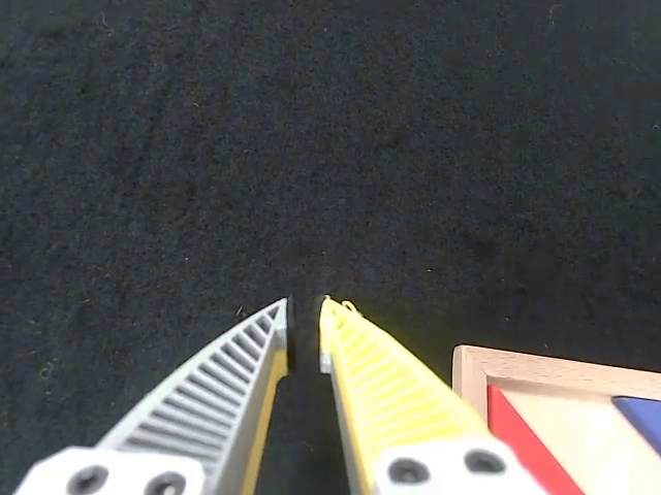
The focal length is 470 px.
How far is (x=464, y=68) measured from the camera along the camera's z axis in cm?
24.0

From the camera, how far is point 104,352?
0.17 metres

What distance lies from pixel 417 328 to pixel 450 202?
6.0 cm

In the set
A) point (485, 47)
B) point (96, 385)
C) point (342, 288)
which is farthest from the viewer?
point (485, 47)

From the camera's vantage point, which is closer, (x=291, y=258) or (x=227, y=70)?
(x=291, y=258)

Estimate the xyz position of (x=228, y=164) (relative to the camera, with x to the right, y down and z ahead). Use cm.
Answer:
(-3.9, -3.3, 20.1)

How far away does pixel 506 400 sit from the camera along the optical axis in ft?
0.56

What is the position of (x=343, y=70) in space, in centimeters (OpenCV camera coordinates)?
(1.1, -8.3, 22.9)

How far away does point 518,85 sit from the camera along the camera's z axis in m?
0.24

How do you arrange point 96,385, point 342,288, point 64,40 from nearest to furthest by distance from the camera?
point 96,385, point 342,288, point 64,40

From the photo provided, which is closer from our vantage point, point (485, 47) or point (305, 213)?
point (305, 213)

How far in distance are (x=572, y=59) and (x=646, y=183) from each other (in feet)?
0.25

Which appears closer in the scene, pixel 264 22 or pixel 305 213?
pixel 305 213

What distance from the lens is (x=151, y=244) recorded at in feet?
0.60

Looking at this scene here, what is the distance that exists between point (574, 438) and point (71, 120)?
0.24m

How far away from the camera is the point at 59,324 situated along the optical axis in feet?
0.55

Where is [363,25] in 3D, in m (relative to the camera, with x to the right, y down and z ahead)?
(0.022, -0.111, 0.242)

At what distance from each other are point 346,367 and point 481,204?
12.8 centimetres

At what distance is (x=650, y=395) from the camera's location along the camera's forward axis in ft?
0.60

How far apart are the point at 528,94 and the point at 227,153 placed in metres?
0.15

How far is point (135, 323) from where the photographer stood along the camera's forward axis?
0.561 feet

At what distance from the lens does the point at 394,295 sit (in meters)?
0.19
